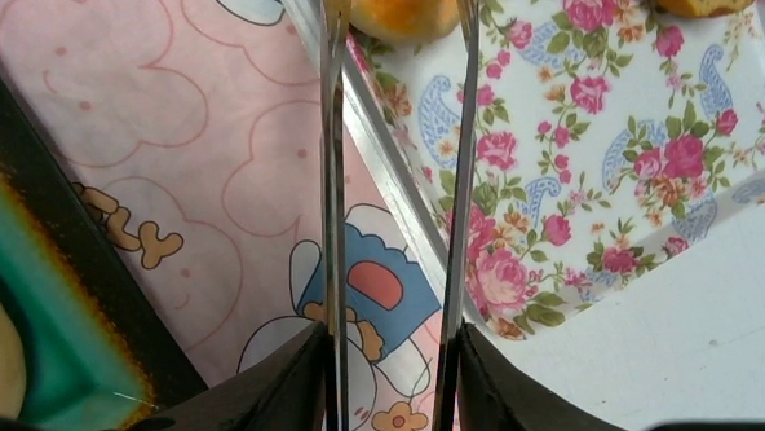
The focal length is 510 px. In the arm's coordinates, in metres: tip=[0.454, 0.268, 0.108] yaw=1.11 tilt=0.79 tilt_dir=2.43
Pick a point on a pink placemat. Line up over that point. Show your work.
Pink placemat: at (168, 78)
Going straight down, the gripper lands at: (353, 289)
Gap right in the picture ≈ -0.075 m
Gap up in the picture ≈ 0.088 m
Picture right, in the arm's axes = (cos(yaw), sin(yaw)) = (cos(1.11), sin(1.11)) = (0.445, 0.896)
Picture up, in the arm's axes = (-sin(yaw), cos(yaw)) = (-0.896, 0.445)
Move = gap right × picture right + gap up × picture up = -0.075 × (0.445, 0.896) + 0.088 × (-0.896, 0.445) = (-0.112, -0.028) m
Goal = tip + move = (0.454, 0.268) + (-0.112, -0.028) = (0.342, 0.240) m
Length of the move = √((-0.112)² + (-0.028)²) = 0.115 m
Lined up to begin with (within 0.02 m)? 0.115 ≥ 0.02, so no
